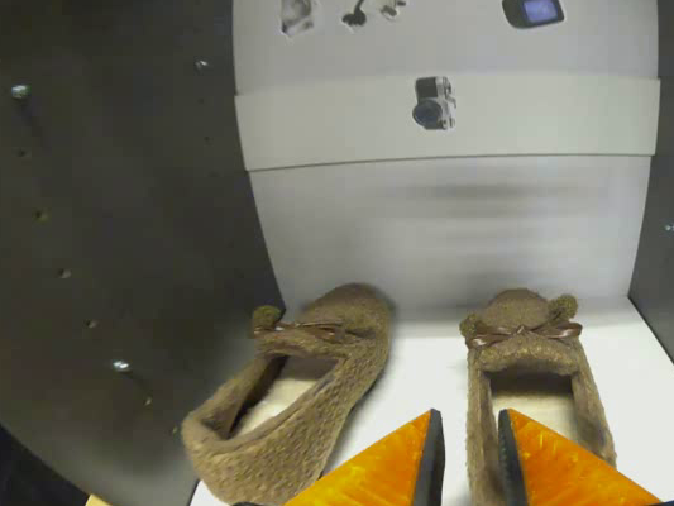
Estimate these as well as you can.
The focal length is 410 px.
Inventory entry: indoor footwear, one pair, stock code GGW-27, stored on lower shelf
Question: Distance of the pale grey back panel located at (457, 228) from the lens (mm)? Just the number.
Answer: 322

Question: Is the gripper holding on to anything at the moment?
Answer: No, its orange fingers look open and empty, though the right-hand one overlaps an object in the view.

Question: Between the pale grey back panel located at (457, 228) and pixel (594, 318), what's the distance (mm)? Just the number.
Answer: 155

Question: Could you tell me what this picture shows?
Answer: A pair of fuzzy brown slippers with little ears and bows sits on a white shelf inside a dark-sided cabinet, with a gripper's orange fingers in front.

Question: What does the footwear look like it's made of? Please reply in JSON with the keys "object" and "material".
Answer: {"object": "slippers", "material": "fuzzy fabric"}

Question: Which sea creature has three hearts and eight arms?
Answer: An octopus

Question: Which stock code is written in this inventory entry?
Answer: The stock code is GGW-27.

